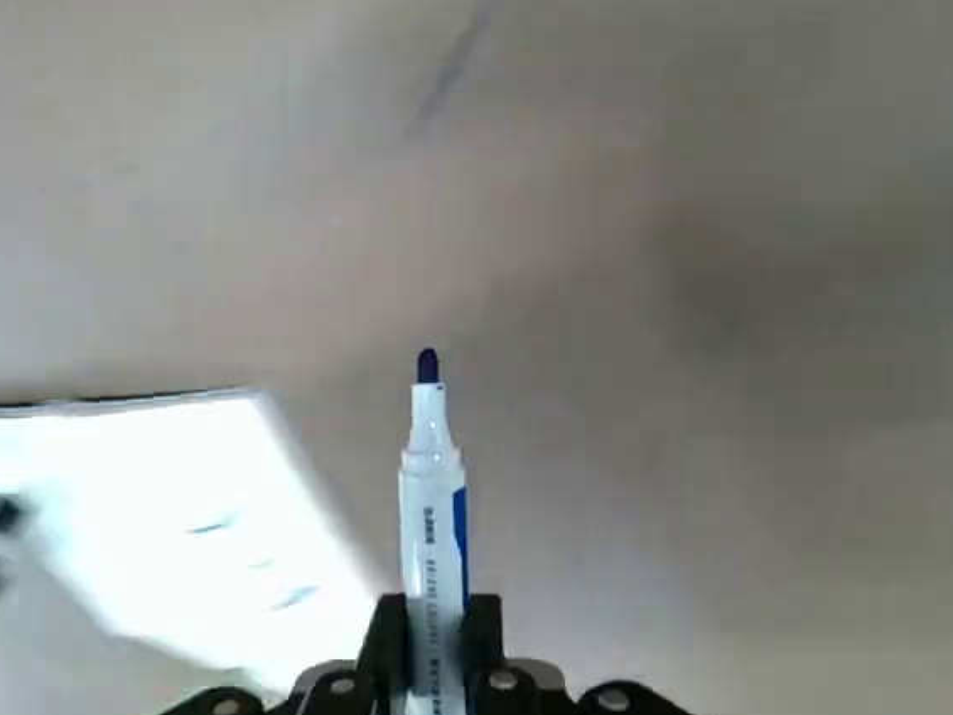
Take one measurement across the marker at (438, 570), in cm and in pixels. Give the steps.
Physical span ≈ 1.3 cm
Endpoints: (401, 572), (466, 570)
Span in the image = √((466 − 401)² + (572 − 570)²) = 65 px
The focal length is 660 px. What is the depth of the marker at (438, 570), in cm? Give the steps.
Depth = focal length × physical span / span in the image = 660 × 1.3 / 65 = 13.2 cm
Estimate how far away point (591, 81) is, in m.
0.147
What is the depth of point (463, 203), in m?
0.177
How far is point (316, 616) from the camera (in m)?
0.355
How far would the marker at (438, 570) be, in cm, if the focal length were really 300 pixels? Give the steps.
Depth = focal length × physical span / span in the image = 300 × 1.3 / 65 = 6.0 cm
